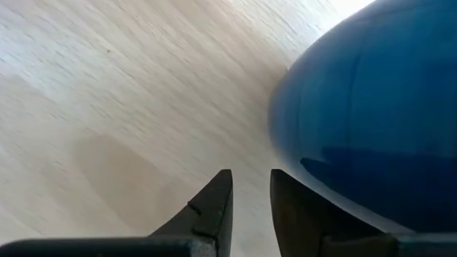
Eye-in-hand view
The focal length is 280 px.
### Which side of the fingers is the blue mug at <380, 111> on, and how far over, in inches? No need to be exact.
Right 1 inch

